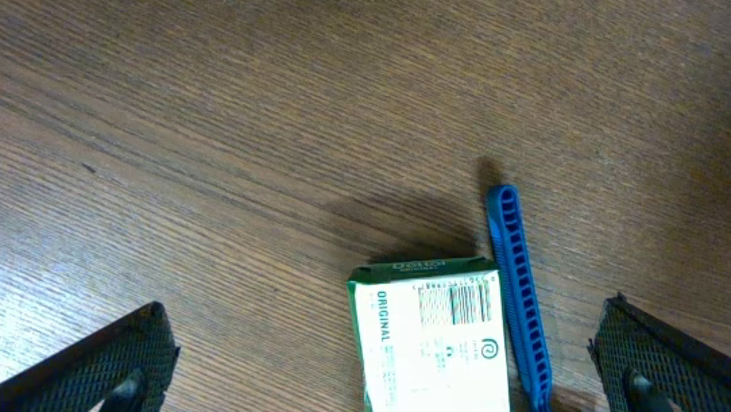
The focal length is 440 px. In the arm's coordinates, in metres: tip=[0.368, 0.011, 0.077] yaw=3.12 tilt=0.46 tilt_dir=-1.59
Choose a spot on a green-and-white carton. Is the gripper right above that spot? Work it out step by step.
Green-and-white carton: pixel (428, 318)
Spot straight below the gripper: (386, 255)
Gap right in the picture ≈ 0.014 m
Gap up in the picture ≈ -0.019 m
Picture right, in the arm's axes = (cos(yaw), sin(yaw)) = (cos(3.12), sin(3.12)) = (-1.000, 0.022)
Picture up, in the arm's axes = (-sin(yaw), cos(yaw)) = (-0.022, -1.000)
Move = gap right × picture right + gap up × picture up = 0.014 × (-1.000, 0.022) + (-0.019) × (-0.022, -1.000) = (-0.014, 0.019) m
Target = tip + move = (0.368, 0.011) + (-0.014, 0.019) = (0.354, 0.030) m
Distance to move = √((-0.014)² + 0.019²) = 0.024 m
Lined up (within 0.02 m)? 0.024 ≥ 0.02, so no
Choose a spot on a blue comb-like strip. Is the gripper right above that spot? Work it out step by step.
Blue comb-like strip: pixel (502, 197)
Spot straight below the gripper: (386, 255)
Gap right in the picture ≈ 0.047 m
Gap up in the picture ≈ 0.022 m
Picture right, in the arm's axes = (cos(yaw), sin(yaw)) = (cos(3.12), sin(3.12)) = (-1.000, 0.022)
Picture up, in the arm's axes = (-sin(yaw), cos(yaw)) = (-0.022, -1.000)
Move = gap right × picture right + gap up × picture up = 0.047 × (-1.000, 0.022) + 0.022 × (-0.022, -1.000) = (-0.047, -0.021) m
Target = tip + move = (0.368, 0.011) + (-0.047, -0.021) = (0.321, -0.010) m
Distance to move = √((-0.047)² + (-0.021)²) = 0.051 m
Lined up (within 0.02 m)? 0.051 ≥ 0.02, so no
